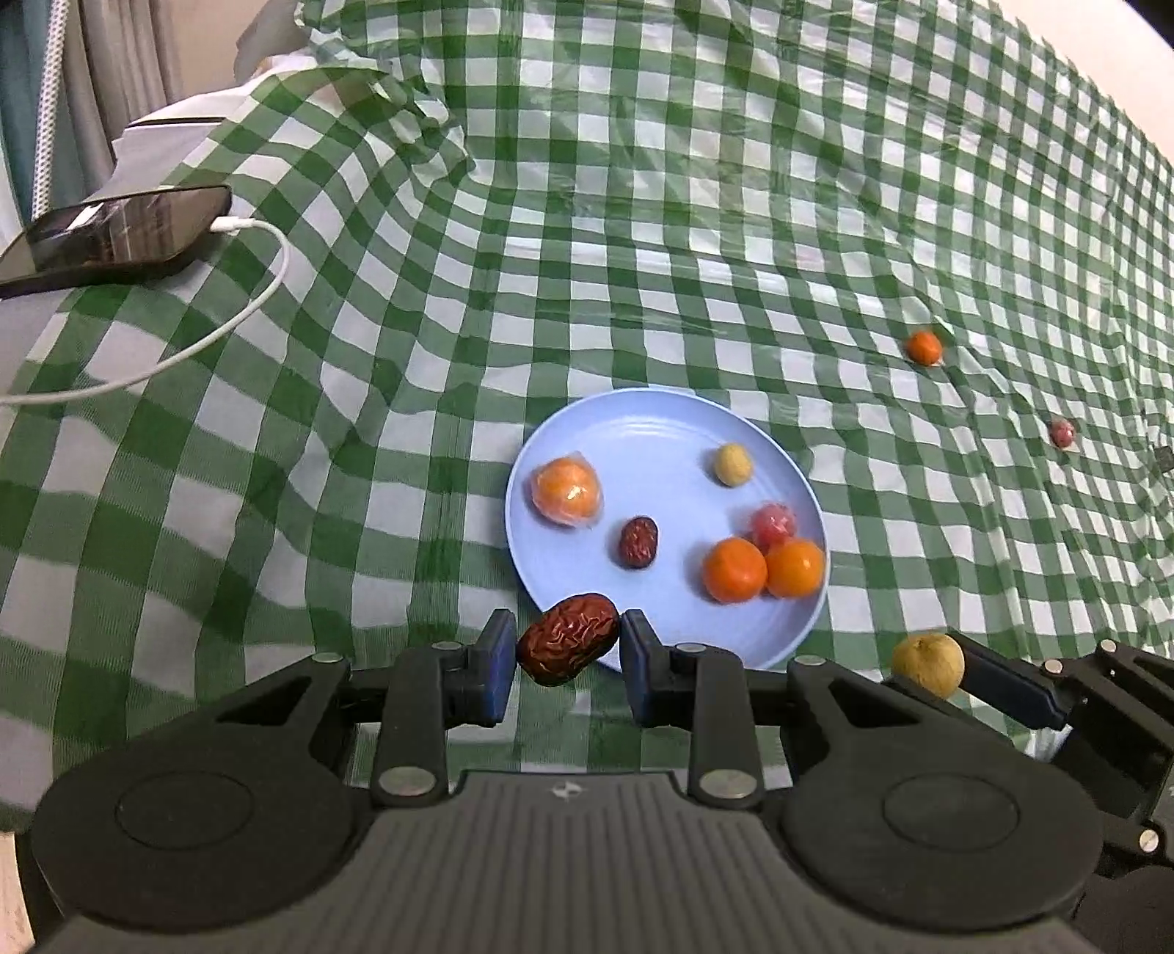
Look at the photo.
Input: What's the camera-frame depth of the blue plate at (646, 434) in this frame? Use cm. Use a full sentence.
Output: The blue plate at (646, 434) sits 35.6 cm from the camera.
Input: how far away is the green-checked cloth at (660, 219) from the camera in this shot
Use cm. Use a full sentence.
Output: The z-distance from the camera to the green-checked cloth at (660, 219) is 50.9 cm.
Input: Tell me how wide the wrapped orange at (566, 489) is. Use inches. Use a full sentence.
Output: The width of the wrapped orange at (566, 489) is 1.5 in.
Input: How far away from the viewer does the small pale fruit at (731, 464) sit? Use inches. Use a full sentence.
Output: Looking through the camera, the small pale fruit at (731, 464) is about 13.3 in away.
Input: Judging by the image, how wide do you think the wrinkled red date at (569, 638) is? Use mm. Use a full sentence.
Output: The physical width of the wrinkled red date at (569, 638) comes out to 18 mm.
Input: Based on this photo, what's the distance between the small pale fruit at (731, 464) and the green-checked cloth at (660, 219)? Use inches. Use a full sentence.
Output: The straight-line distance between the small pale fruit at (731, 464) and the green-checked cloth at (660, 219) is 12.3 in.
